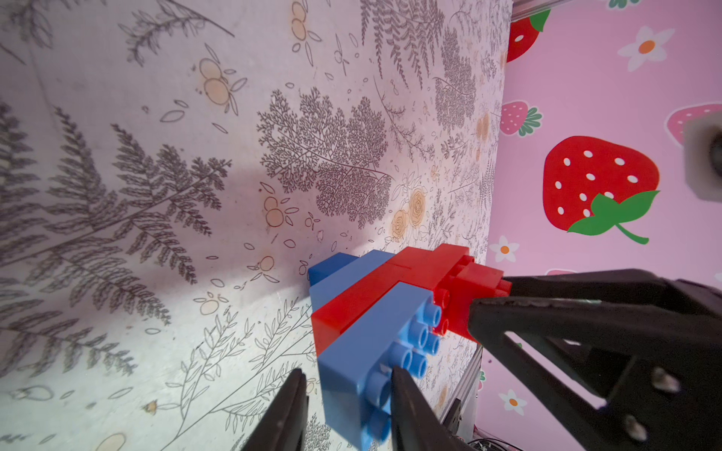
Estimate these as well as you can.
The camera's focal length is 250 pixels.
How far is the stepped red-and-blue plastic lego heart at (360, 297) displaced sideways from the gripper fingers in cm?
right 0.4

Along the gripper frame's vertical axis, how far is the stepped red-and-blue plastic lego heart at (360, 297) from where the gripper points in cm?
up 0.8

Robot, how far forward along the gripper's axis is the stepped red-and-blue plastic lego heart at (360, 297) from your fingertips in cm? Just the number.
3.3

